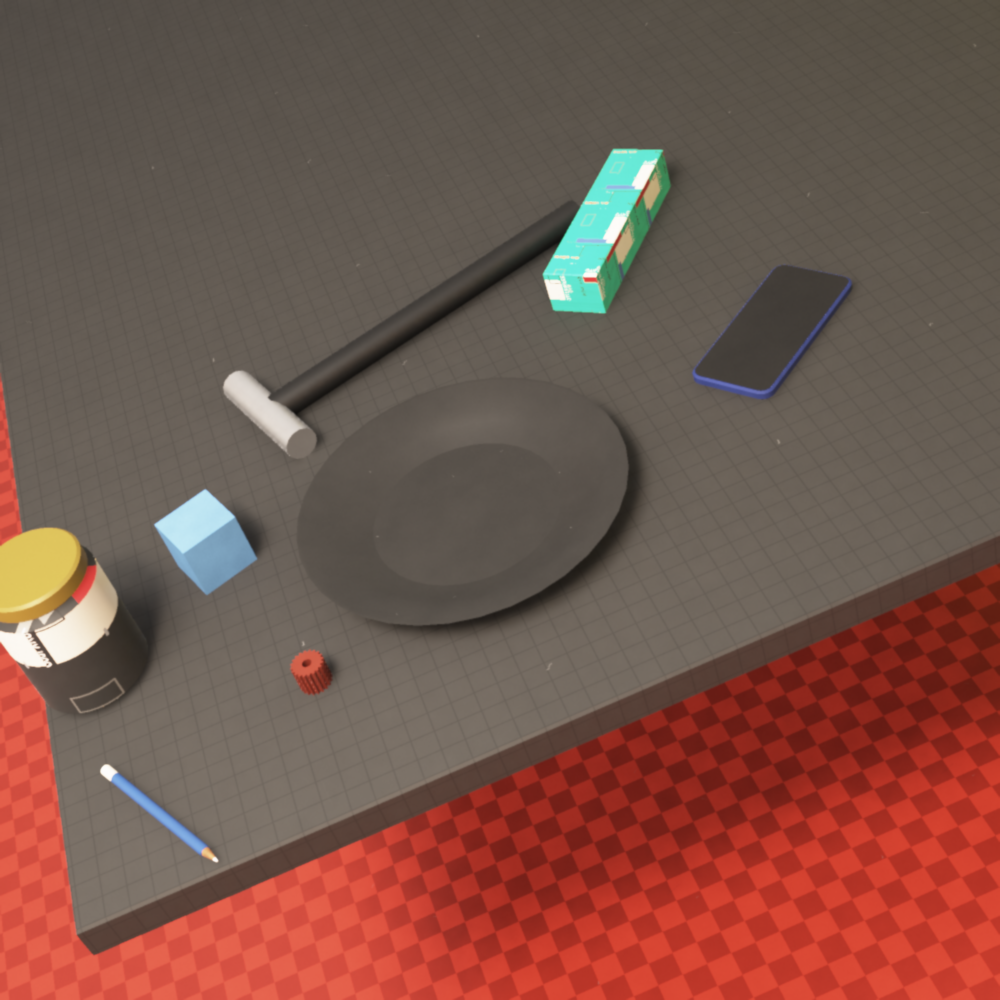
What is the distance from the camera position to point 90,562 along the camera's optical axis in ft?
3.58

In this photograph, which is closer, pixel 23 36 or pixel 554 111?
pixel 554 111

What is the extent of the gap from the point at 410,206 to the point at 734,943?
0.82 meters

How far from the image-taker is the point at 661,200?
54.40 inches

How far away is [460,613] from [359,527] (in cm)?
14.2

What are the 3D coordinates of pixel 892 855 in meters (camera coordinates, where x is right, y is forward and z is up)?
(0.411, 1.680, -0.372)

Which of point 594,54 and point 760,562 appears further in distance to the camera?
point 594,54

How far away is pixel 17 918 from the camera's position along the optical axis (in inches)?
75.41

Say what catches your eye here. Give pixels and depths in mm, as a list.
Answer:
- jar [66, 622]: 1067 mm
- box [607, 231]: 1308 mm

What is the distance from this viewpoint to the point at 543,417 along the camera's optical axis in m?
1.21

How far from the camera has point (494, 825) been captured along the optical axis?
6.019 feet

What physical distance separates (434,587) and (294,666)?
0.11m

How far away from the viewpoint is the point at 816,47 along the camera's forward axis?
1.50 meters

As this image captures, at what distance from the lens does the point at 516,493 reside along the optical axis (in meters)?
1.17

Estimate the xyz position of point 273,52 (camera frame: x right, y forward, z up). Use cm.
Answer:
(-25.0, 177.3, 49.4)

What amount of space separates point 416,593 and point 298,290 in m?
0.42

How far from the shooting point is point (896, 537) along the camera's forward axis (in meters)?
1.05

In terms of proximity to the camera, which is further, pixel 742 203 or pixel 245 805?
pixel 742 203
